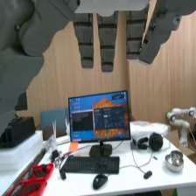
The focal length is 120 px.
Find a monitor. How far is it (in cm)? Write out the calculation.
Pixel: (99, 117)
Edges: (69, 119), (128, 115)
Apparent span = √((128 − 69)² + (119 − 115)²) = 59 px
Physical span ≈ 52.9 cm
Depth = focal length × physical span ÷ apparent span = 120 × 52.9 ÷ 59 = 107.6 cm
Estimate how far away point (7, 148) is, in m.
1.009
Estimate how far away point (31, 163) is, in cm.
108.8
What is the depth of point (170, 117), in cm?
233.8
